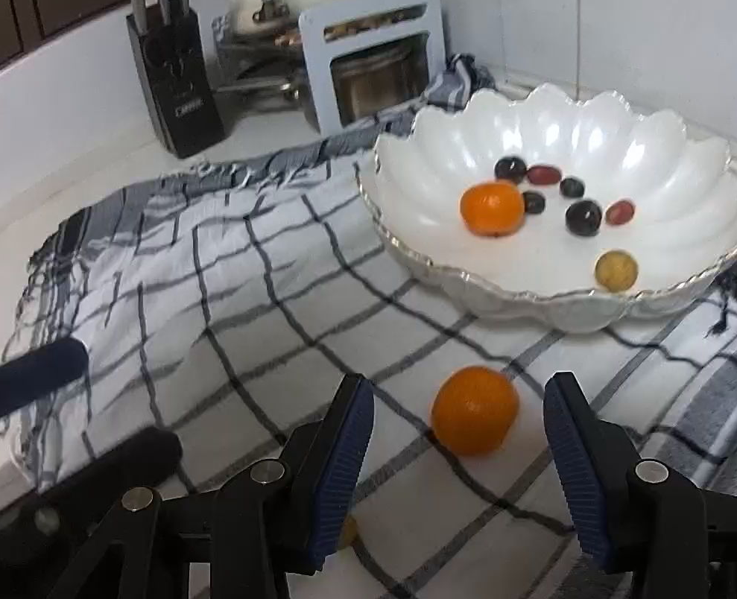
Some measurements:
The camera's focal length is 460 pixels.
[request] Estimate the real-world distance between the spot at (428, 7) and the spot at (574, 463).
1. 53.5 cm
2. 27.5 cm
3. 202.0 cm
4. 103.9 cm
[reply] 1. 53.5 cm
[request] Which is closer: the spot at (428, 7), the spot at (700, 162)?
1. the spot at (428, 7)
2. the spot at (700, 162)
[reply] 2. the spot at (700, 162)
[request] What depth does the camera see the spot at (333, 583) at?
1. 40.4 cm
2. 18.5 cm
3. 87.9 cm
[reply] 2. 18.5 cm
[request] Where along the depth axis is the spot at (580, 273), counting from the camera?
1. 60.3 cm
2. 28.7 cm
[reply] 2. 28.7 cm
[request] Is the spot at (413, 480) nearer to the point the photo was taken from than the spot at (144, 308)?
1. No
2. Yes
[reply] 2. Yes
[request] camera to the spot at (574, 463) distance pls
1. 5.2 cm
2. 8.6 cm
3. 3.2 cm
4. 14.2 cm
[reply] 2. 8.6 cm
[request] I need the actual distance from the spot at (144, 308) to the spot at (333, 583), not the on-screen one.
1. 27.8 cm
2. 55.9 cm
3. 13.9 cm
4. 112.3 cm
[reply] 1. 27.8 cm
